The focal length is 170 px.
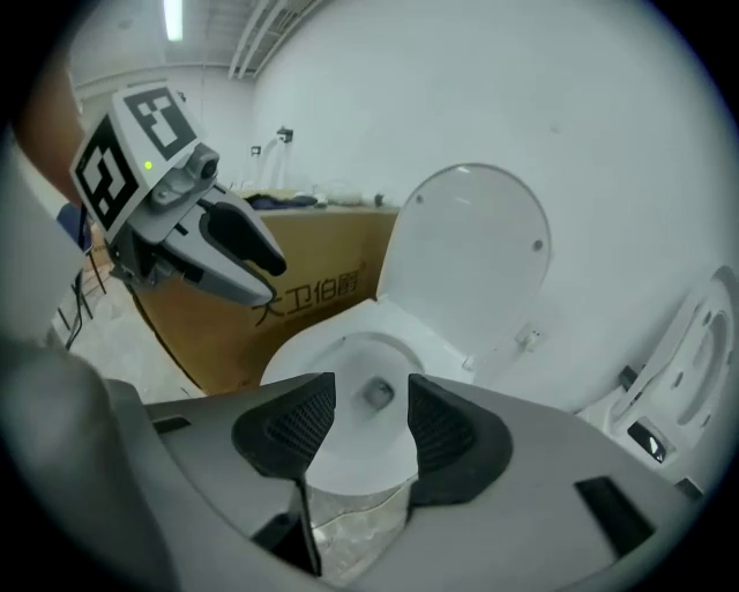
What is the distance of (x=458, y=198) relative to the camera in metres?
0.332

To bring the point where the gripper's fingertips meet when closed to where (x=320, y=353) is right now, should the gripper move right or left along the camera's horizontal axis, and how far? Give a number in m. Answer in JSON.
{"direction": "left", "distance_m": 0.111}

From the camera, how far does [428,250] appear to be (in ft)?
1.331

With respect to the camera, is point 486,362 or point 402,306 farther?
point 402,306

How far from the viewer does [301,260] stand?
1.385 ft

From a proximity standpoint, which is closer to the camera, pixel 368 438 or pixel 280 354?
pixel 280 354

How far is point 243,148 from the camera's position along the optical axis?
1775 millimetres

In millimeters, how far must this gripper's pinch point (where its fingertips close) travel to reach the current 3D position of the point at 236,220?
190

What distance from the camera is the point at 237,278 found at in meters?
0.113

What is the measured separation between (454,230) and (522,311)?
224 millimetres

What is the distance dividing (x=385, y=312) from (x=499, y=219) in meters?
0.360

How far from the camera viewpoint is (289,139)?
117.8 centimetres

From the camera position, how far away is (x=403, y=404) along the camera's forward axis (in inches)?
17.71

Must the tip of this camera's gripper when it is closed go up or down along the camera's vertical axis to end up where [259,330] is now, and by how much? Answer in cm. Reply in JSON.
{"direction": "down", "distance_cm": 4.9}

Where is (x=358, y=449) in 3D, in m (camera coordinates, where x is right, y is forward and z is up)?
(-0.032, 0.358, -0.403)

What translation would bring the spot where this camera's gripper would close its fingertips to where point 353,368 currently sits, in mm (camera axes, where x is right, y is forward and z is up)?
(-47, 410, -185)

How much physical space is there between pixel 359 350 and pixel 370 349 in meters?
0.033

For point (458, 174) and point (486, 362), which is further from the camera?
point (486, 362)

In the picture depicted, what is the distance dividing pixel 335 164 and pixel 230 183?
7.270ft

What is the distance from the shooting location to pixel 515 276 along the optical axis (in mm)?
288

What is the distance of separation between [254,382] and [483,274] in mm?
729

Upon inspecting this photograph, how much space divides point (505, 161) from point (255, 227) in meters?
0.661

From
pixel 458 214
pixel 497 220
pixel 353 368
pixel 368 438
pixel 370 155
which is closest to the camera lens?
pixel 497 220

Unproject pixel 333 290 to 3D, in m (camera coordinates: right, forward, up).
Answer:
(-0.122, 0.552, 0.003)

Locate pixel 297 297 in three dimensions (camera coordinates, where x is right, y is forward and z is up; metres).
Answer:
(-0.206, 0.465, -0.016)

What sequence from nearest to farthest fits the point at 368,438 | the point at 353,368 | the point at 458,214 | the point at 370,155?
the point at 458,214, the point at 368,438, the point at 353,368, the point at 370,155

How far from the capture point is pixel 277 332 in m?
0.465
